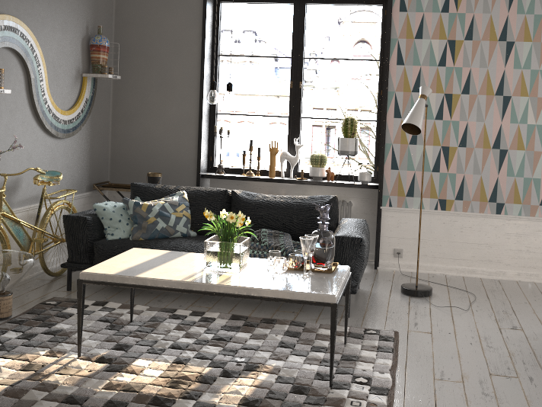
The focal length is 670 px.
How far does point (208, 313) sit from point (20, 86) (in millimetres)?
2325

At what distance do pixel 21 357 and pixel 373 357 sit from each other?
200cm

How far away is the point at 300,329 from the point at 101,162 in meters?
3.16

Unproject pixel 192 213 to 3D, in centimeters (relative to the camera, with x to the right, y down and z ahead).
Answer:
(-64, 8, 556)

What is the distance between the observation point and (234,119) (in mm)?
38394

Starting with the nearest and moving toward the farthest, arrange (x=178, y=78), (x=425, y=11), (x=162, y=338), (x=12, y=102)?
(x=162, y=338), (x=12, y=102), (x=425, y=11), (x=178, y=78)

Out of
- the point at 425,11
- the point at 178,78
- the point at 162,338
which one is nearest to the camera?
the point at 162,338

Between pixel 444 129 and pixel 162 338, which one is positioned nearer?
pixel 162 338

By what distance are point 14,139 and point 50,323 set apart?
1.37 meters

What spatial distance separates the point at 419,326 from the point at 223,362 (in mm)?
1543

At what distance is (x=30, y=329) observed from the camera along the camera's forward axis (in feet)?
14.3

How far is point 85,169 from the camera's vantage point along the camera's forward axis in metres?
6.45

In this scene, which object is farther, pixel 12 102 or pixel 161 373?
pixel 12 102

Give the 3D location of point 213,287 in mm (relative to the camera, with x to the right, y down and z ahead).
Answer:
(-305, 446, 3671)

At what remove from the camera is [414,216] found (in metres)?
6.30

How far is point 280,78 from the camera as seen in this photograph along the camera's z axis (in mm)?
37527

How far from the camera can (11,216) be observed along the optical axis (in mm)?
4978

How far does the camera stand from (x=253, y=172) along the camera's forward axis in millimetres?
6679

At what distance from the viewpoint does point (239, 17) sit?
37.6 m

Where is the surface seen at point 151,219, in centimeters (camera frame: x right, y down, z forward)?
(-92, 12, 531)

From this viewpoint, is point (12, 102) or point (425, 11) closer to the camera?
point (12, 102)

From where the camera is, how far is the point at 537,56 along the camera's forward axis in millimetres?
5885

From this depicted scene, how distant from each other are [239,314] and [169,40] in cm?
307
